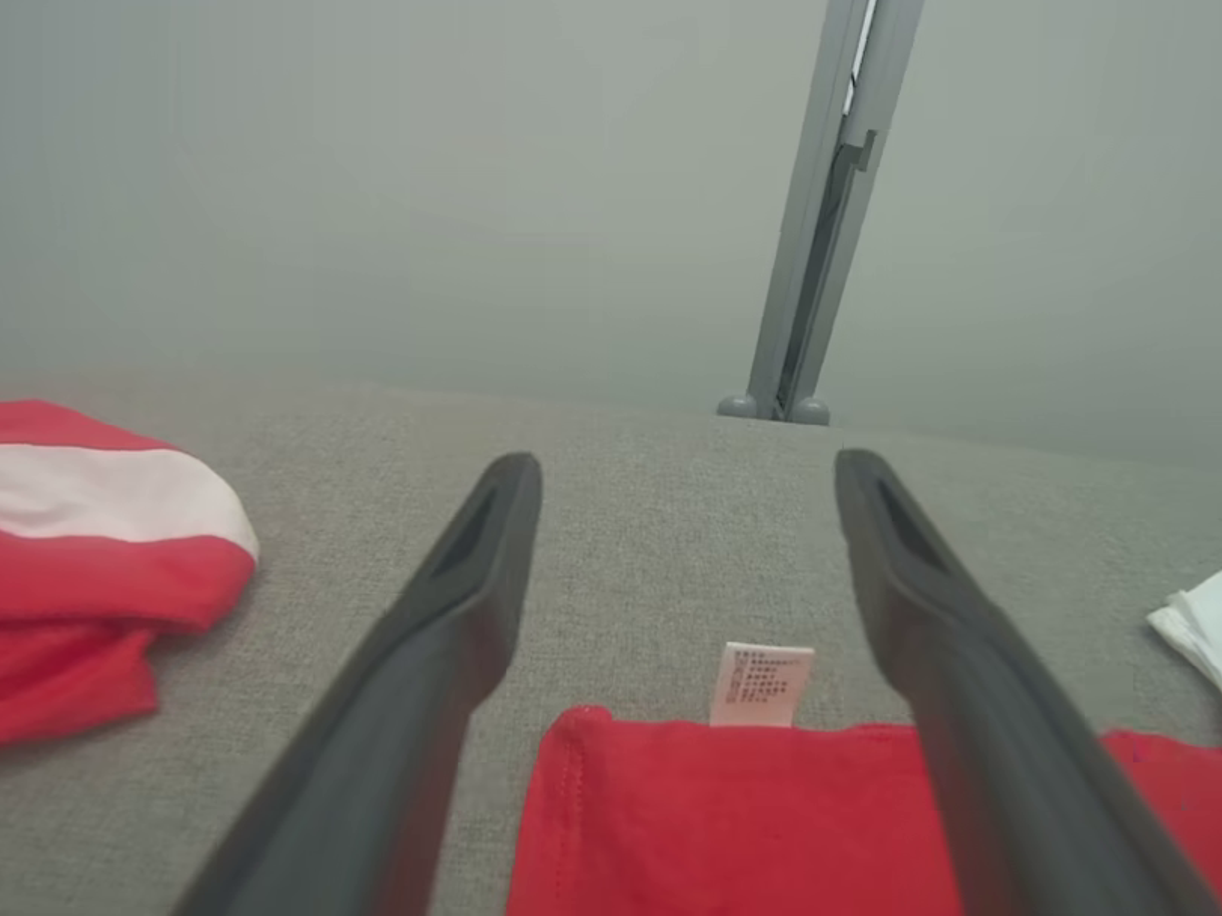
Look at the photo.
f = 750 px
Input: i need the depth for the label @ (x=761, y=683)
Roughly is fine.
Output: 23 centimeters
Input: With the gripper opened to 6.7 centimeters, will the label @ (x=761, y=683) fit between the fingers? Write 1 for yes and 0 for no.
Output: 1
